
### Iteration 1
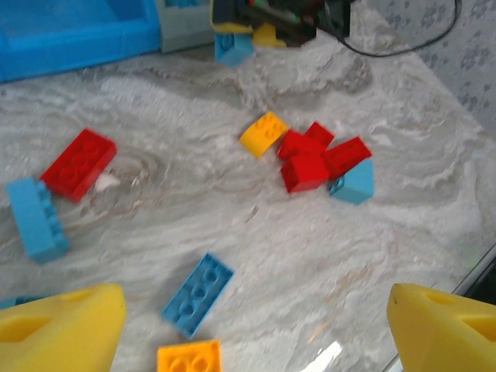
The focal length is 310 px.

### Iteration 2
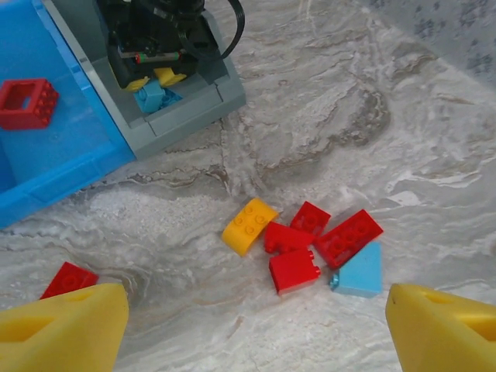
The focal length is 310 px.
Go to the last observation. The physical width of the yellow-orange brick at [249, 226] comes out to 31mm.
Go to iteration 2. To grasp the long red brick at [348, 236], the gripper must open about 32mm.
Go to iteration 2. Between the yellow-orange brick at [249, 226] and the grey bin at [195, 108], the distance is 155mm.
